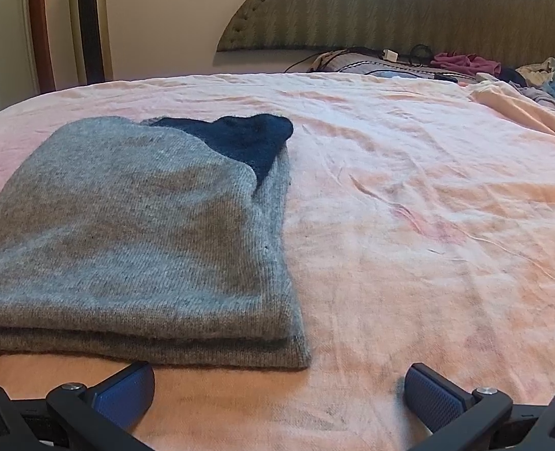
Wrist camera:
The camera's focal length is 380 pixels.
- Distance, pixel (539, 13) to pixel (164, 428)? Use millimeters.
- Approximately 2042 mm.
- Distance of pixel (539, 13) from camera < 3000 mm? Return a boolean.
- True
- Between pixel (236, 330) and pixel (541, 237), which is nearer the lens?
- Pixel (236, 330).
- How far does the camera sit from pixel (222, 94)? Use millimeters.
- Approximately 545 mm.
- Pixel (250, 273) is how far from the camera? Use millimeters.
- Approximately 156 mm.
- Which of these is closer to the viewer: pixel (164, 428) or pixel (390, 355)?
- Pixel (164, 428).
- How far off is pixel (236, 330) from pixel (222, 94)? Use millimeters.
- Approximately 477 mm.
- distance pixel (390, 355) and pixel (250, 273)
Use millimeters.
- Approximately 68 mm.
